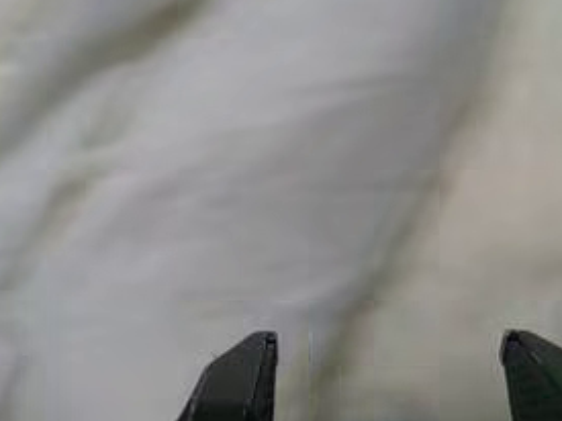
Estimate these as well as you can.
Please tell me the depth of pixel (401, 199) as seen from the camera. Use m. A rough figure will do. Tell me briefly.
=> The range from the camera to pixel (401, 199) is 0.22 meters.
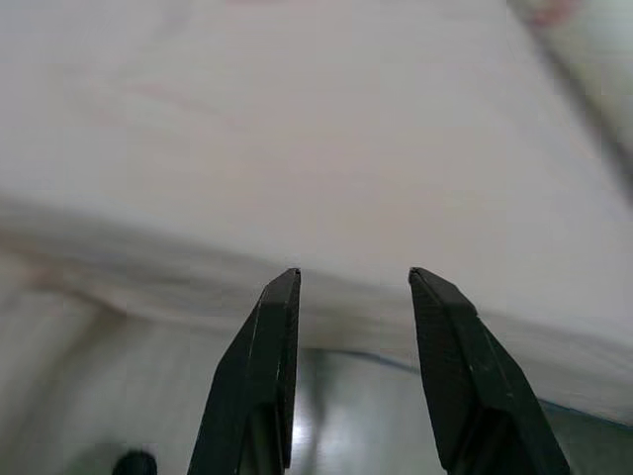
Please tell me the depth of pixel (299, 222) as seen from the camera. Use m. A rough figure will do. Tell me briefly.
=> The range from the camera to pixel (299, 222) is 0.30 meters.
